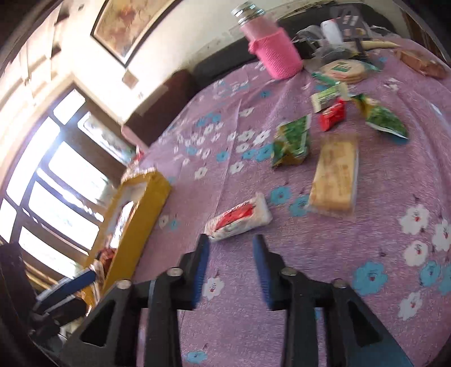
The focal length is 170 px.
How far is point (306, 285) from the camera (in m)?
0.06
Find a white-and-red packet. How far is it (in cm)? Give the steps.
Pixel: (240, 219)
Endpoints: (230, 208), (245, 232)
Size in pixels = √((245 - 230)² + (232 - 208)²) = 28 px
Physical size ≈ 2.7 cm
Depth = focal length · physical size / size in pixels = 170 · 2.7 / 28 = 16.4 cm
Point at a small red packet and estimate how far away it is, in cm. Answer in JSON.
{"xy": [333, 114], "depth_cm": 15.0}
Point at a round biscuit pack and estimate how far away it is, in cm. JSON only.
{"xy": [344, 69], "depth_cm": 17.1}
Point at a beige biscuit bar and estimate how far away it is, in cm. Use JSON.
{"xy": [335, 178], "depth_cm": 11.7}
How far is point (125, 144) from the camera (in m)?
2.84
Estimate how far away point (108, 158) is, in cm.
257.6
